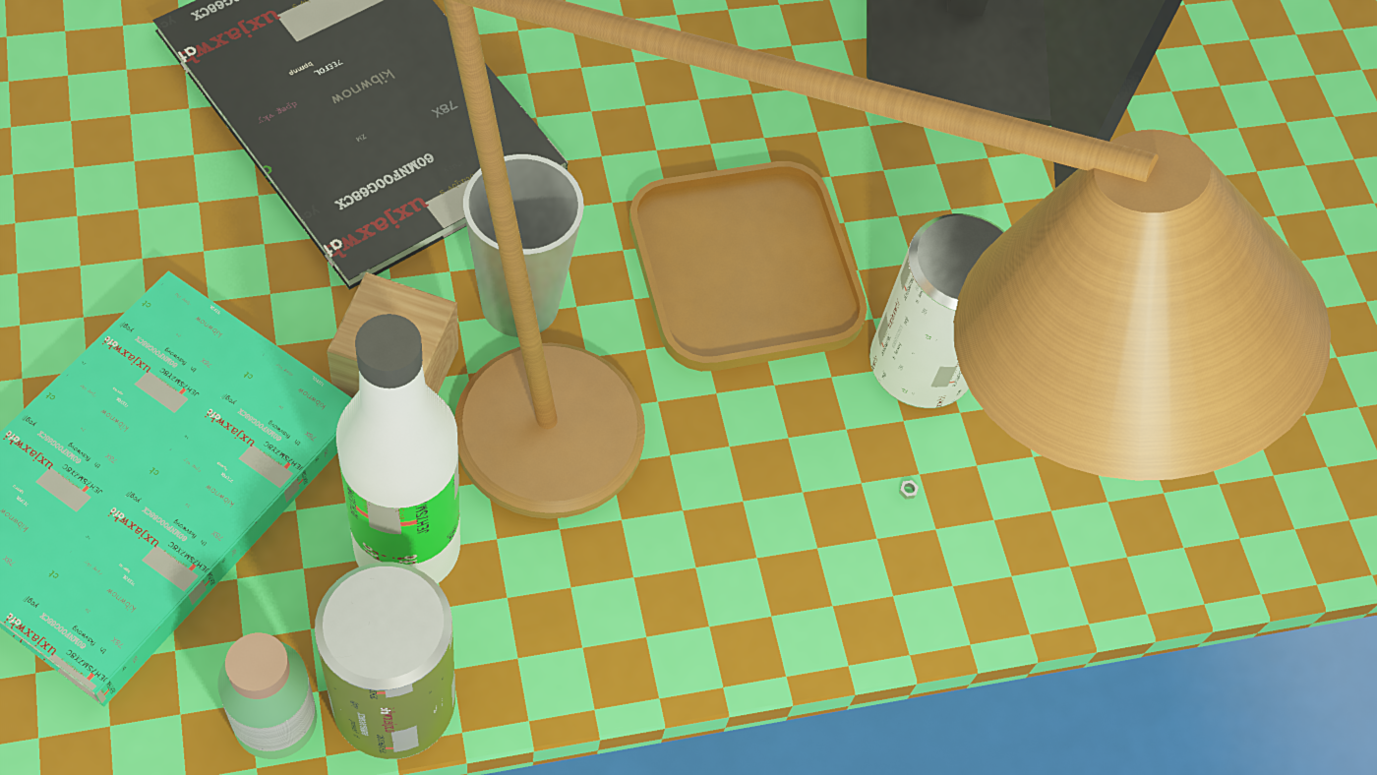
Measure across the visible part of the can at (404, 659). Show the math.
Physical size: about 6.3 cm
Edge pixels: (321, 663), (454, 657)
Size in pixels = sqrt((454 - 321)^2 + (663 - 657)^2) = 133 px
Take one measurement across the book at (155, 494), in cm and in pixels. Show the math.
Physical size: about 15.2 cm
Edge pixels: (43, 391), (234, 566)
Size in pixels = sqrt((234 - 43)^2 + (566 - 391)^2) = 259 px
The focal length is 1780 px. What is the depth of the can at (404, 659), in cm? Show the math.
Depth = focal length * physical size / size in pixels = 1780 * 6.3 / 133 = 84.3 cm
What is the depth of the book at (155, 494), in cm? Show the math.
Depth = focal length * physical size / size in pixels = 1780 * 15.2 / 259 = 104.5 cm
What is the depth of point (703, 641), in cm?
100.1
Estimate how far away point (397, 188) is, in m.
1.111
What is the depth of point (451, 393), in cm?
105.9
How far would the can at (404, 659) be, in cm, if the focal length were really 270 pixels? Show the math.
Depth = focal length * physical size / size in pixels = 270 * 6.3 / 133 = 12.8 cm
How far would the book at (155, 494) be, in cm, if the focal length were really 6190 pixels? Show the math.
Depth = focal length * physical size / size in pixels = 6190 * 15.2 / 259 = 363.3 cm
